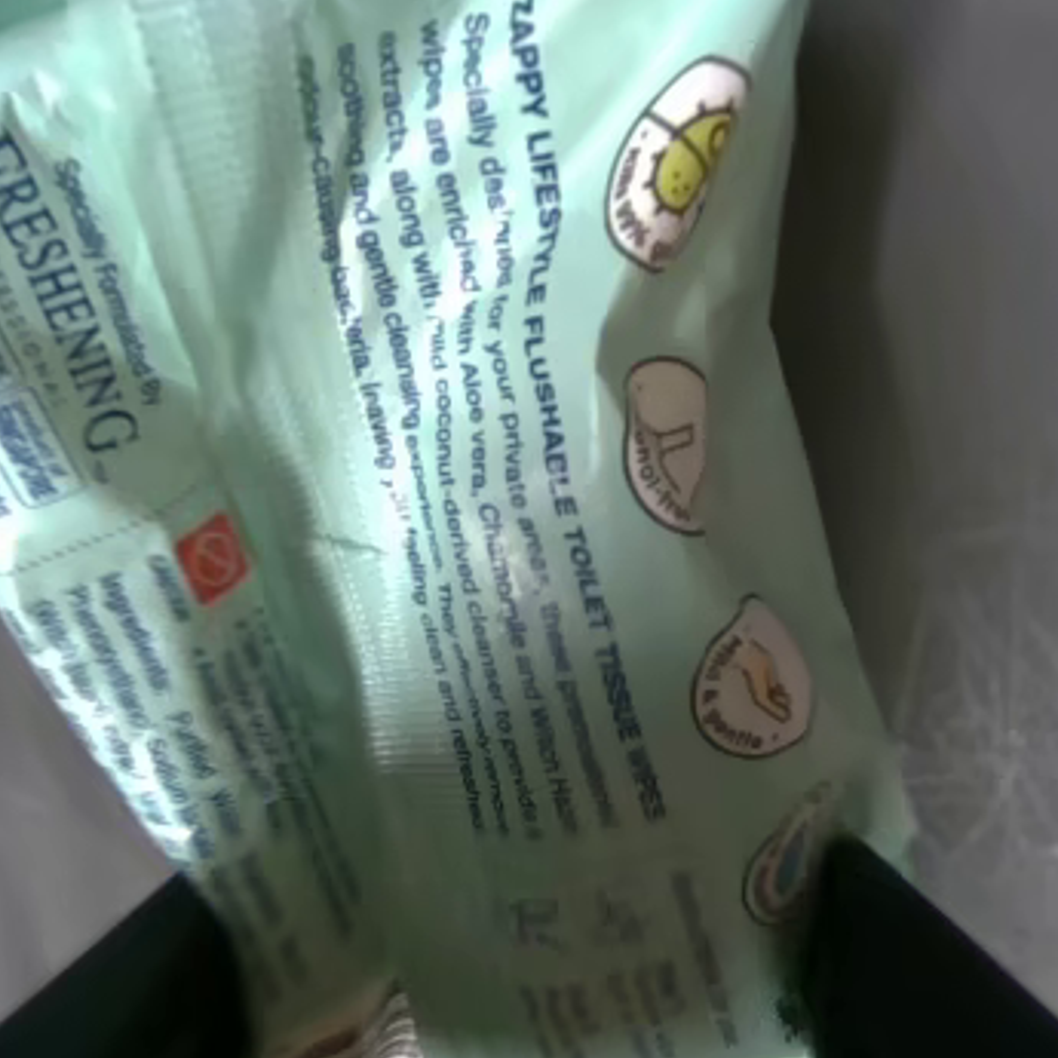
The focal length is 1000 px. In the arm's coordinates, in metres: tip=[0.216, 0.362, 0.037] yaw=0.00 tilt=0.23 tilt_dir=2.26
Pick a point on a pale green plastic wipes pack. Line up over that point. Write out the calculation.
Pale green plastic wipes pack: at (280, 271)
Spot straight below the gripper: (503, 902)
Offset right in the image ~ -0.015 m
Offset up in the image ~ 0.058 m
Image right, in the arm's axes = (cos(yaw), sin(yaw)) = (cos(0.00), sin(0.00)) = (1.000, 0.000)
Image up, in the arm's axes = (-sin(yaw), cos(yaw)) = (0.000, 1.000)
Move = offset right * image right + offset up * image up = -0.015 * (1.000, 0.000) + 0.058 * (0.000, 1.000) = (-0.015, 0.058) m
New position = tip + move = (0.216, 0.362) + (-0.015, 0.058) = (0.201, 0.420) m
Distance to move = sqrt((-0.015)**2 + 0.058**2) = 0.060 m
Lined up to begin with (within 0.02 m)? 0.060 >= 0.02, so no
